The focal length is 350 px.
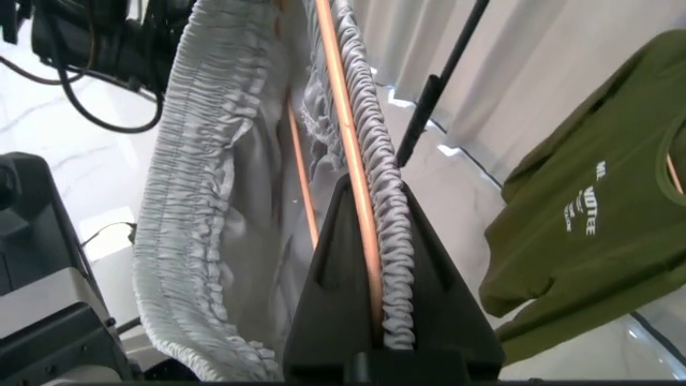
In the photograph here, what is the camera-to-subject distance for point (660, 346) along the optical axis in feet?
4.344

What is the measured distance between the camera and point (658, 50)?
544mm

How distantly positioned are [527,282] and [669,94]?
376 millimetres

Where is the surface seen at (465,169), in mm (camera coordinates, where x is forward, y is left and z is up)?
(1688, -605, 110)

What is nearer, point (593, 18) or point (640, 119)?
point (640, 119)

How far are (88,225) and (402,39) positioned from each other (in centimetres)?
158.2

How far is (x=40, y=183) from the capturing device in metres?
0.468

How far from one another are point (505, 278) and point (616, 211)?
305mm

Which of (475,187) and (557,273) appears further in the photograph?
(475,187)

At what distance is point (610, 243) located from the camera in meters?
0.477

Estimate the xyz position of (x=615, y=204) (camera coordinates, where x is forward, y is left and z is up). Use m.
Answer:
(0.501, -0.403, -0.018)

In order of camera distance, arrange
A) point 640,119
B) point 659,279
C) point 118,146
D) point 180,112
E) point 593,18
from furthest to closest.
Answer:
point 118,146 > point 593,18 > point 640,119 > point 659,279 > point 180,112

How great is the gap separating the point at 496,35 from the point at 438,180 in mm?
646

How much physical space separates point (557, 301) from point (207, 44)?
58.4 cm

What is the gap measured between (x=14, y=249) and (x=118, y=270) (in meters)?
0.771

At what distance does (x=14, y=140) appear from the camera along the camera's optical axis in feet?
4.273

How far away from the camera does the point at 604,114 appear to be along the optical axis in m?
0.613

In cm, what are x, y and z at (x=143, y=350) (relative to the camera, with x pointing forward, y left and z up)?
(78.2, 45.8, -36.3)

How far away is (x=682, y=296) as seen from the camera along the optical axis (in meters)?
1.220

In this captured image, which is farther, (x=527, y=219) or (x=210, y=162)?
(x=527, y=219)

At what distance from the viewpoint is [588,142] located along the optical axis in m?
0.627

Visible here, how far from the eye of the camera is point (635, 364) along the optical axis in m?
1.267

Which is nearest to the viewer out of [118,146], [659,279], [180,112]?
[180,112]
